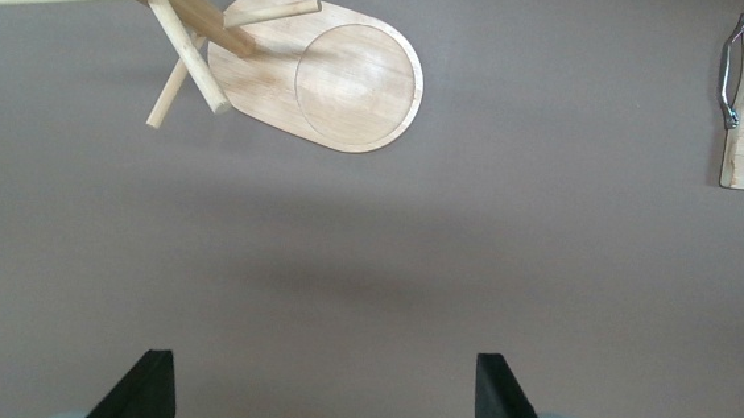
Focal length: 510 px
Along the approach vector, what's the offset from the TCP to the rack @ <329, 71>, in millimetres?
356 millimetres
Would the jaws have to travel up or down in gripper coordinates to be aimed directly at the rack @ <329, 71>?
up
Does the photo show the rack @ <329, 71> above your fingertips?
yes
